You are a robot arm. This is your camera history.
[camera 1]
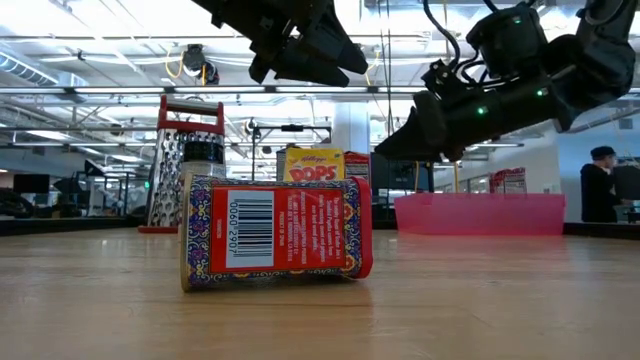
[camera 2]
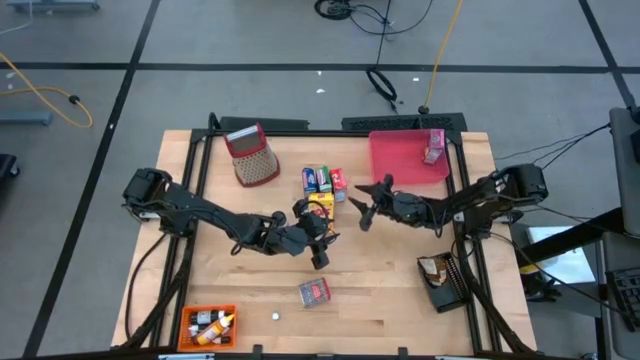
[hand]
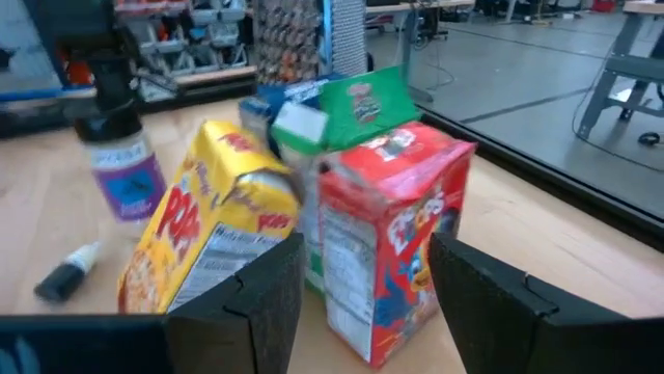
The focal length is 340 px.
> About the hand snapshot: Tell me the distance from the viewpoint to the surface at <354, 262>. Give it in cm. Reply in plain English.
It's about 15.5 centimetres away.
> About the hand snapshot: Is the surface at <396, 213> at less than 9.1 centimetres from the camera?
no
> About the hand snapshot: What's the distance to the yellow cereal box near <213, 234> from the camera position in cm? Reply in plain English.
It's roughly 14.5 centimetres from the lens.
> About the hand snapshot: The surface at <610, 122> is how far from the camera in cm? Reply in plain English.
Maybe 254.6 centimetres.
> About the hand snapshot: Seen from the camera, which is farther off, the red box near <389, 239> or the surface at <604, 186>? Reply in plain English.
Looks like the surface at <604, 186>.
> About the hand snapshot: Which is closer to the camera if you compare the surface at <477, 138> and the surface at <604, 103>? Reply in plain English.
It looks like the surface at <477, 138> is nearer.
